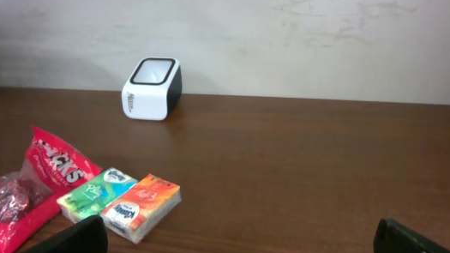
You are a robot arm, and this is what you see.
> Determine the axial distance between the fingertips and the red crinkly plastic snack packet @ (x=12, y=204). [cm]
15.4 cm
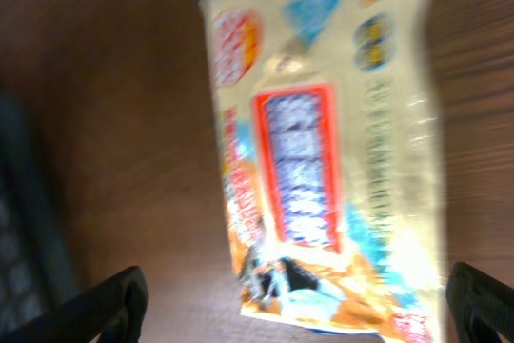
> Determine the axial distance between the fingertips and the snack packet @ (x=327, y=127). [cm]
10.0 cm
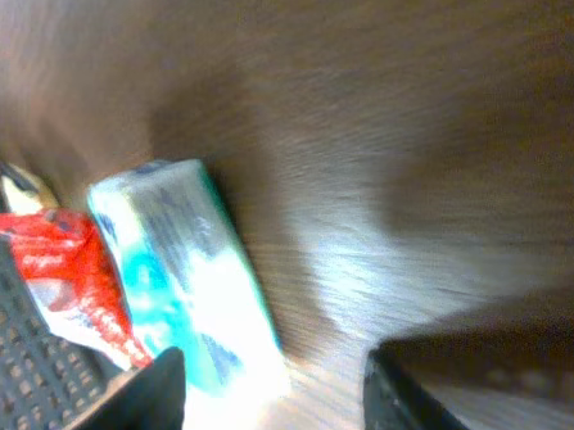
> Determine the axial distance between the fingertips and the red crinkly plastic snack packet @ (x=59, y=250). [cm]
16.5 cm
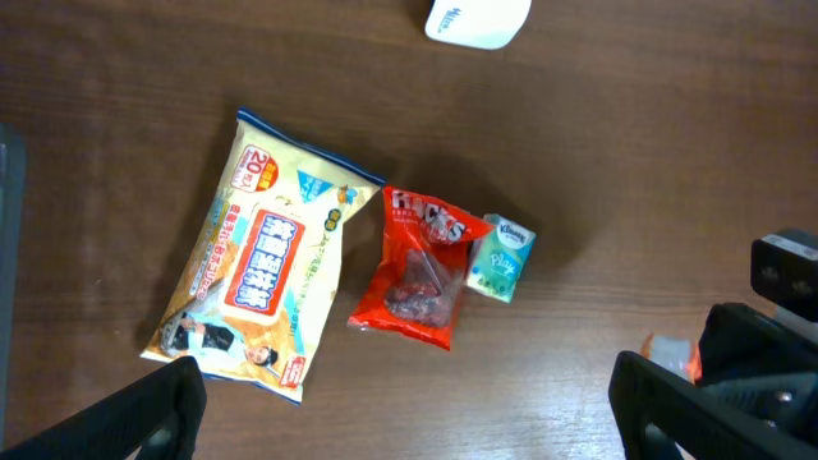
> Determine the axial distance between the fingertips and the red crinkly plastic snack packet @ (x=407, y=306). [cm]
22.5 cm
